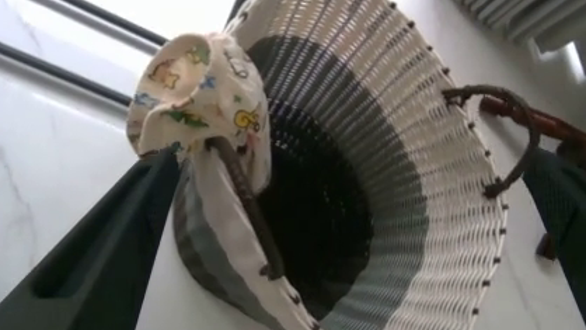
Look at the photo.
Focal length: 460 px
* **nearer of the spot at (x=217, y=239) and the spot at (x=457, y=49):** The spot at (x=217, y=239)
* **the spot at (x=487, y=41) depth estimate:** 1251 millimeters
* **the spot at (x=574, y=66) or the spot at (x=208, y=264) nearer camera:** The spot at (x=208, y=264)
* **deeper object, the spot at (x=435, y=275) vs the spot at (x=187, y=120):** The spot at (x=435, y=275)
